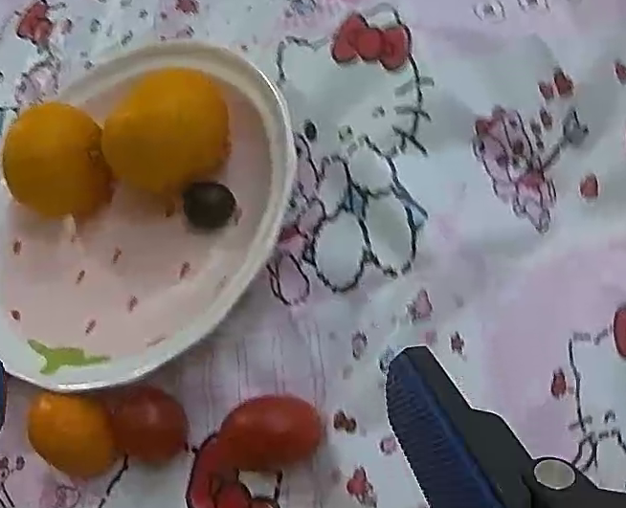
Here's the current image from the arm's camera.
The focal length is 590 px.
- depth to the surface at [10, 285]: 0.292 m
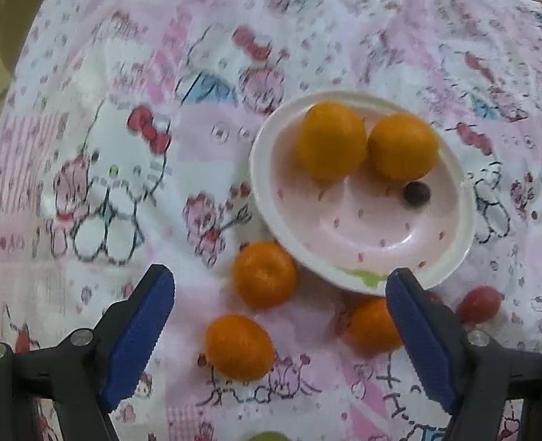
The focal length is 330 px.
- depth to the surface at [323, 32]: 0.328 m
